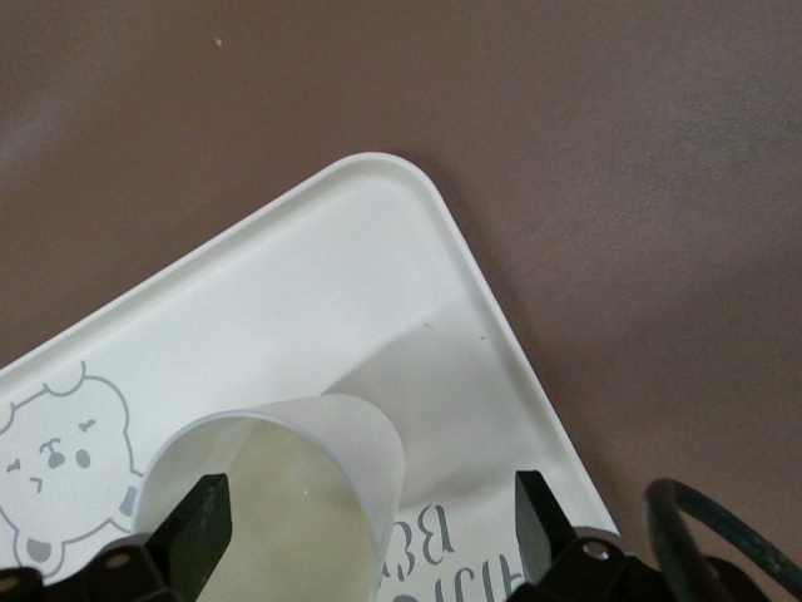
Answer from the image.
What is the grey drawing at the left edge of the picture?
It is a line drawing of a cute, fluffy animal that looks like a bear or a dog.
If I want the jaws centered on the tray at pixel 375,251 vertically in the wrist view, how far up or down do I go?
up by 7.6 cm
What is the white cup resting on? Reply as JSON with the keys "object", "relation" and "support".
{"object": "white cup", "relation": "on", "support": "white tray"}
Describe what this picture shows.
A robot gripper's two dark jaws reach in from the bottom edge around a white cup on a white tray with grey printed drawings, set on a brown surface.
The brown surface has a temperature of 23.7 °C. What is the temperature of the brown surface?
The brown surface is at 23.7 °C.
